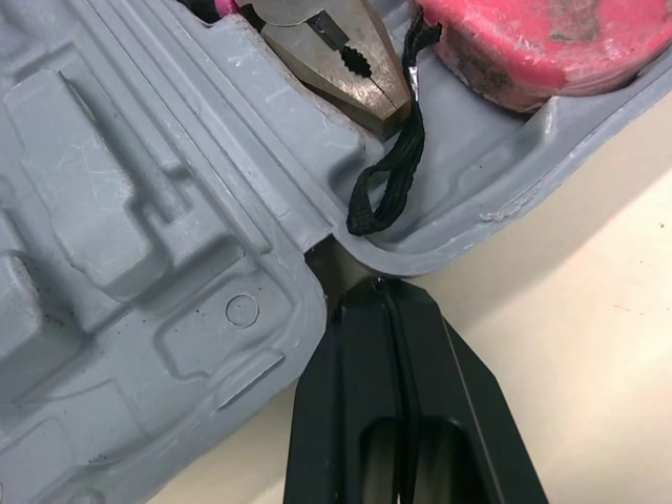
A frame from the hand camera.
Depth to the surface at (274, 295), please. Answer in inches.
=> 3.8
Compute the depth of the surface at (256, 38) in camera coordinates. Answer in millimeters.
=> 107
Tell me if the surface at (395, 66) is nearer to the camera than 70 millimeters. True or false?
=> false
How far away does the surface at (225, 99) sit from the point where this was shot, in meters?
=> 0.103
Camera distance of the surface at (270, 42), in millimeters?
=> 109
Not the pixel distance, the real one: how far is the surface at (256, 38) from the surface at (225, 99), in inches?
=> 0.8
